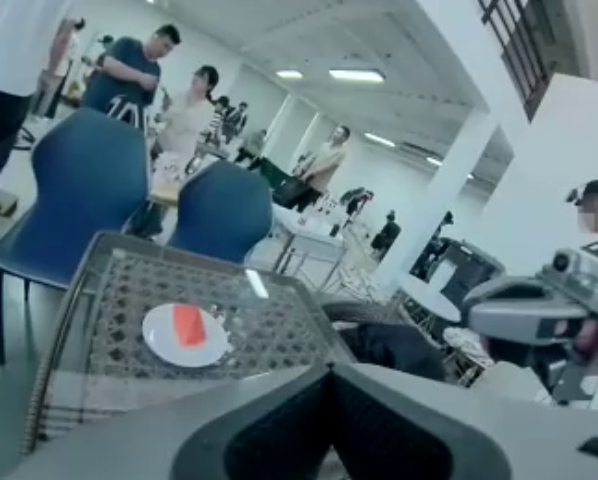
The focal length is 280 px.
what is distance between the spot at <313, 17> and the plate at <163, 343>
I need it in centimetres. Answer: 360.3 cm
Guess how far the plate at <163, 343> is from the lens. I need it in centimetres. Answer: 42.8 cm
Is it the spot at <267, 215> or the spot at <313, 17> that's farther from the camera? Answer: the spot at <313, 17>
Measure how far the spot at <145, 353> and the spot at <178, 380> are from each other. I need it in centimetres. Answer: 7.1 cm
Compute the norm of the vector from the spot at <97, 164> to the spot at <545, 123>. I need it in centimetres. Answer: 406.4 cm
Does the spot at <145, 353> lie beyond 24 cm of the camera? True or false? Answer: true
